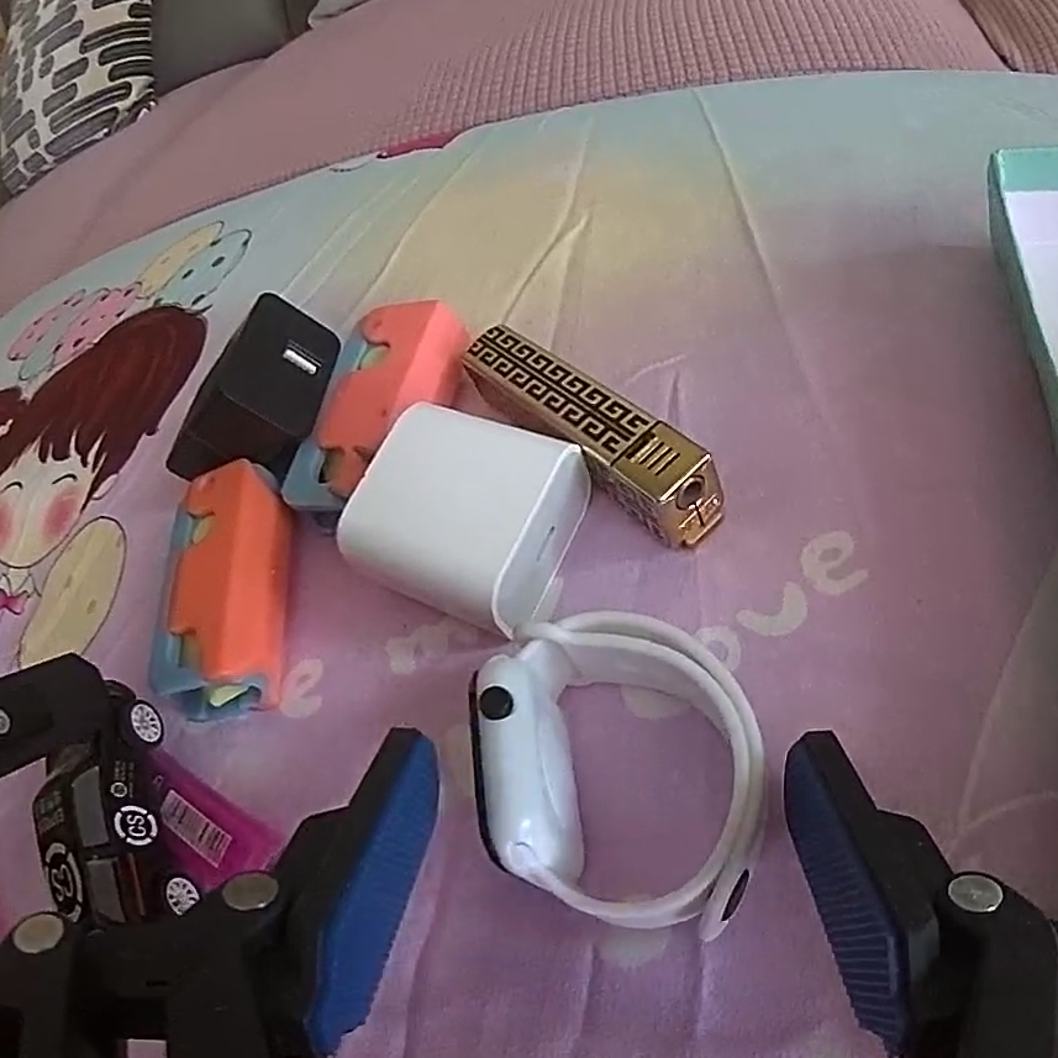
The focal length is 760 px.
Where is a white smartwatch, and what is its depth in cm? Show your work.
Location: (525, 780)
Opposite edges: (475, 775), (764, 775)
Span in the image = 764 − 475 = 289 px
True span ≈ 4.8 cm
Distance = focal length × true span / span in the image = 760 × 4.8 / 289 = 12.6 cm
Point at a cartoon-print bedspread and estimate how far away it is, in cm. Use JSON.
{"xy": [772, 262], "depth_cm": 20.2}
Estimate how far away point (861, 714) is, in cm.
13.1
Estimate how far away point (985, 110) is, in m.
0.221
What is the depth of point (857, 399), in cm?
16.9
